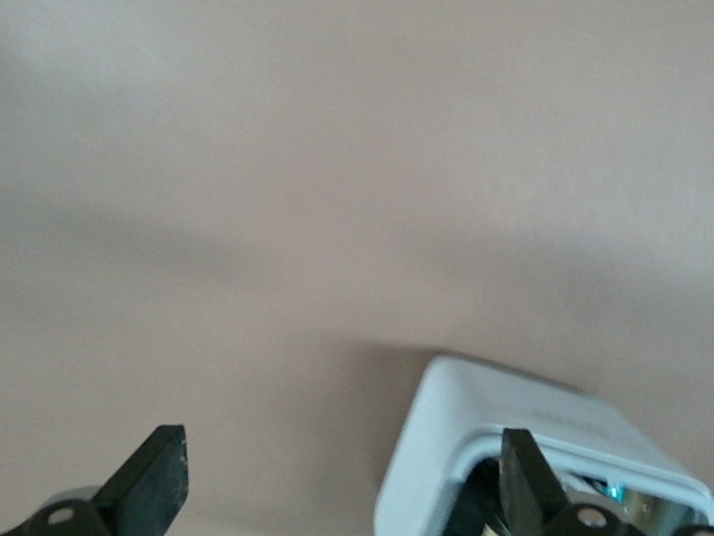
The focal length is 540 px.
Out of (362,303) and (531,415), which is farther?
(362,303)

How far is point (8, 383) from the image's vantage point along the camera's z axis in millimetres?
369

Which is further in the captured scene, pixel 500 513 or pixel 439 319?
pixel 439 319

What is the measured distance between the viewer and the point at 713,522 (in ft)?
0.839

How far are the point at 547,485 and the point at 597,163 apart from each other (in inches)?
11.02

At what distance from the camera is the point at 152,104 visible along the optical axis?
13.05 inches

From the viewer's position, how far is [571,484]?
251 mm

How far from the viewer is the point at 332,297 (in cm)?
35.9

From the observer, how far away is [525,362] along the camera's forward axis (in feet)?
1.219

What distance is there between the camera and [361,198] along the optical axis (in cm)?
34.6

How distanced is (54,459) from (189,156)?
23.4 cm

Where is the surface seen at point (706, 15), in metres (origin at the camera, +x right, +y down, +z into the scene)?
(0.221, -0.160, 0.325)

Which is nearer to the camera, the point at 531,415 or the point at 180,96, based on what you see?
the point at 531,415

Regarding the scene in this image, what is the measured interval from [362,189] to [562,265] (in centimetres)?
14.5

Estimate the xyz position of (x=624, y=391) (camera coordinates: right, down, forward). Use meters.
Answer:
(0.193, 0.089, 0.378)

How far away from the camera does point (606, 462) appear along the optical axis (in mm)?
259

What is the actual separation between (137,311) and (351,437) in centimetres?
17.0

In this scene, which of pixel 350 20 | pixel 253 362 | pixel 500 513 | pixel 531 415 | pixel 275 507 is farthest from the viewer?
pixel 275 507

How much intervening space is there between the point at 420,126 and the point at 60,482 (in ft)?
1.151

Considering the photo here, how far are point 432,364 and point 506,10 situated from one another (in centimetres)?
23.0

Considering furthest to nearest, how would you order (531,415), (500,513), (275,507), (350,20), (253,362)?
(275,507), (253,362), (350,20), (531,415), (500,513)

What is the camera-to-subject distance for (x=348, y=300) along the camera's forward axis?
0.360 meters

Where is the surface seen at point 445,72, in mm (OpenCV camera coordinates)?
(55, -122, 330)
